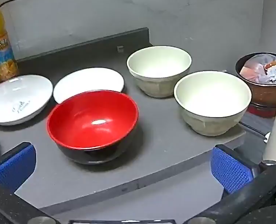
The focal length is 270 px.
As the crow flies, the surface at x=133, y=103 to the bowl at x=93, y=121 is 10.3 centimeters.
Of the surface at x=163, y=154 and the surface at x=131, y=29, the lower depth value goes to the surface at x=163, y=154.
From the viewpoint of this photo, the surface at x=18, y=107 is 63.2 centimeters away.
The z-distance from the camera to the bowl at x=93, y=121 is 53.6 centimeters.
